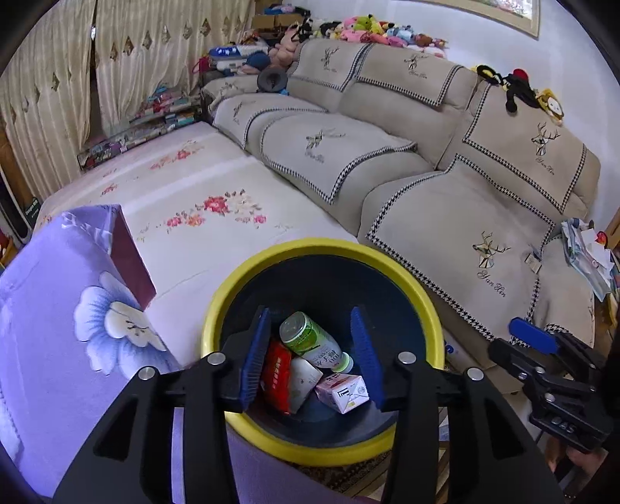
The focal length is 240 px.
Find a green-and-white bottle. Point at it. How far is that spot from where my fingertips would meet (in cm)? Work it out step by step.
Where the fingertips would meet: pixel (307, 318), depth ~ 13.1 cm
Green-and-white bottle: pixel (310, 341), depth ~ 32.6 cm
Ahead = object depth - fingertip depth = 32.6 - 13.1 = 19.5 cm
Right of the fingertips ~ 0.3 cm
Down from the fingertips ~ 8.8 cm
Total distance = sqrt(ahead**2 + right**2 + down**2) = sqrt(19.5**2 + 0.3**2 + 8.8**2) = 21.4 cm
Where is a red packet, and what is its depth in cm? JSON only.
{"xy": [276, 372], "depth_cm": 30.7}
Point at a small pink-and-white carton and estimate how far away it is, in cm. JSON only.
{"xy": [343, 392], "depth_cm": 25.4}
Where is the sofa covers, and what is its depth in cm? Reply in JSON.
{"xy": [484, 202], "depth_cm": 74.0}
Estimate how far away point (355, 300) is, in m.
0.313
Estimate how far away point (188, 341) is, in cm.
61.8
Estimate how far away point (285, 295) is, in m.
0.305
